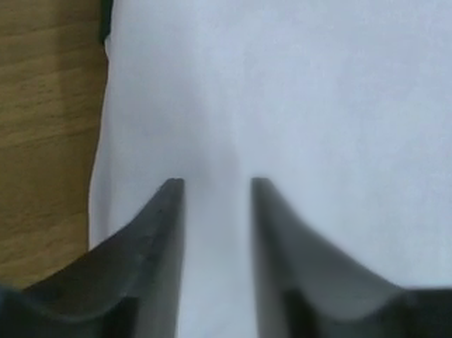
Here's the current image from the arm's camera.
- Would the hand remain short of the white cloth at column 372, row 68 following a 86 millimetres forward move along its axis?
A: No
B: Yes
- A
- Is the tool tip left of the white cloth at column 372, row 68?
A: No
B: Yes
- B
